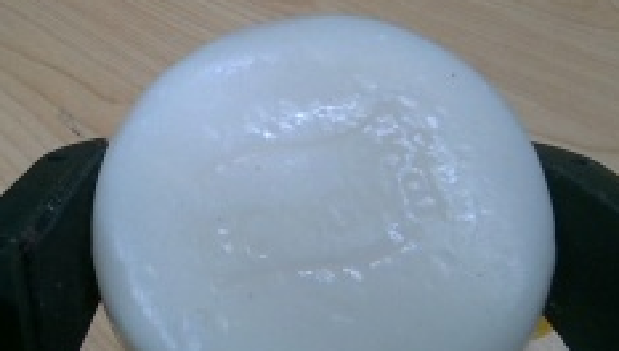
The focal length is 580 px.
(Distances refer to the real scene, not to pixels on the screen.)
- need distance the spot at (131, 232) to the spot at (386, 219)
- 0.034 m.
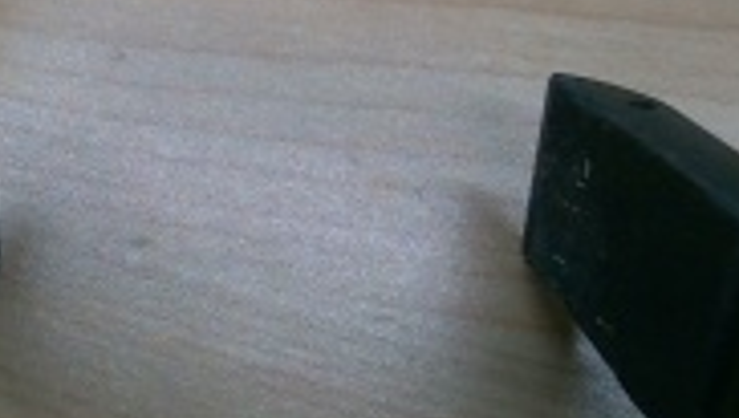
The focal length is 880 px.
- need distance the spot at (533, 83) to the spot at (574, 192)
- 0.034 m.
